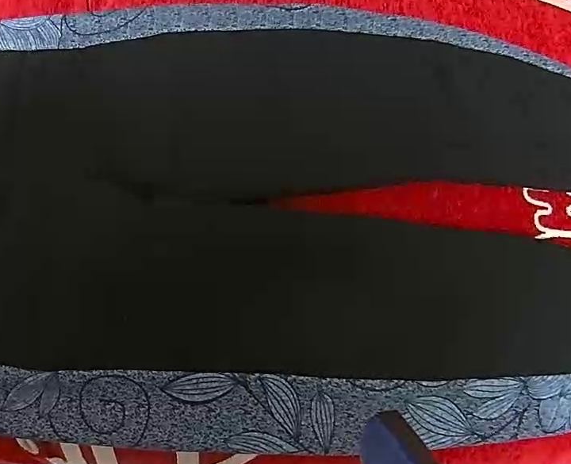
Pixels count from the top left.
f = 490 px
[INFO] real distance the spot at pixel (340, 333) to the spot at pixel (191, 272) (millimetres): 99
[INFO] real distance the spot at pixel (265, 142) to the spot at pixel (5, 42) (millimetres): 231
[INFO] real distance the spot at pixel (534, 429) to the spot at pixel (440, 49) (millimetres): 307
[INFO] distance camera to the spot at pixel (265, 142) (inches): 13.1
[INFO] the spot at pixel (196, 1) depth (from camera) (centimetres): 38.6
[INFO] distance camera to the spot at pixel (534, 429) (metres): 0.306
